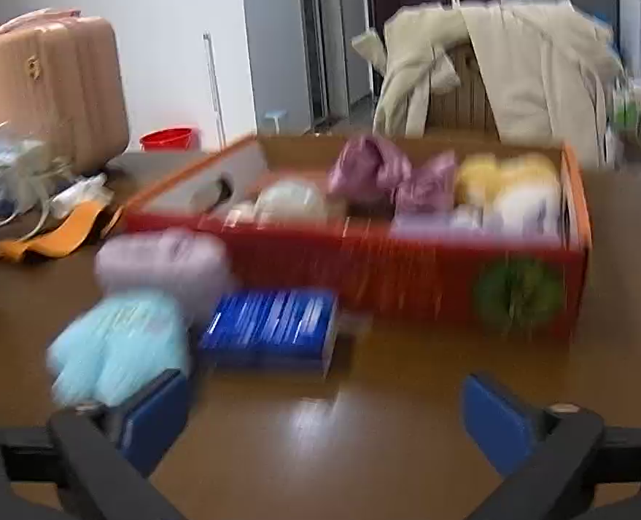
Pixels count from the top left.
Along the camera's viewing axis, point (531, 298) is 300 millimeters out.
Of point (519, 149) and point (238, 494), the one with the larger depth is point (519, 149).
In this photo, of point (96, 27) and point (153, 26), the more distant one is point (153, 26).
